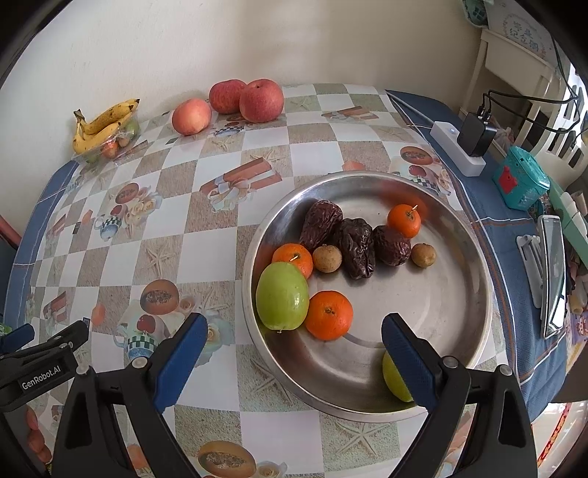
- Determine if the steel bowl located at <444, 301> sits right or left of the green fruit located at <282, 298> in the picture.
= right
- Does the green fruit located at <282, 298> span less than 20 mm in width? Return a boolean.
= false
